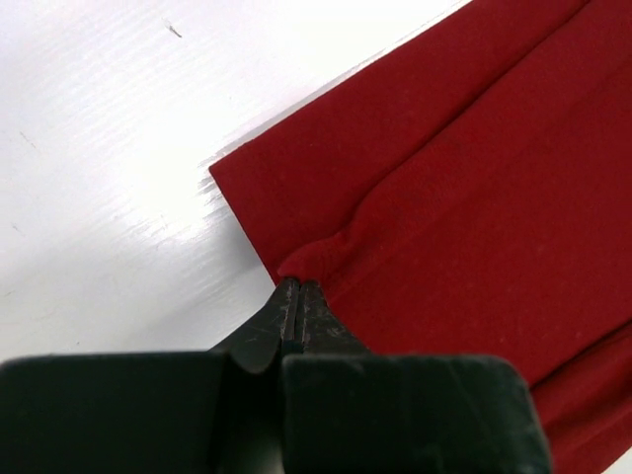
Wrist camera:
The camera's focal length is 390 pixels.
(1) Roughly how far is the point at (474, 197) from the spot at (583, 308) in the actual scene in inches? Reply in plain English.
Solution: In the real scene, the point at (474, 197) and the spot at (583, 308) are separated by 4.0 inches, point to point.
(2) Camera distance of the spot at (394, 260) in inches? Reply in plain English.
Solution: The range from the camera to the spot at (394, 260) is 8.2 inches.
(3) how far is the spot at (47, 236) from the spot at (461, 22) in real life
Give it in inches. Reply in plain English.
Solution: Straight-line distance, the spot at (461, 22) to the spot at (47, 236): 8.8 inches.
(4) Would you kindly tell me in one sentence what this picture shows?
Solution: The picture shows the tips of a black gripper at a fold in a dark red cloth lying on a white surface.
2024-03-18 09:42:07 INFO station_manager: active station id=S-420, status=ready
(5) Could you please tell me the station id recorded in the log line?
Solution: S-420
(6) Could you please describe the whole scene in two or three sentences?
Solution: A piece of dark red fabric with folds in it lies on a white surface that has a few small marks and scratches. A black gripper reaches in from the bottom of the view, with its narrow tips at a fold near the edge of the fabric.
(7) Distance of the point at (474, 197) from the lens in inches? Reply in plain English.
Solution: Relative to the camera, the point at (474, 197) sits at a depth of 8.1 inches.
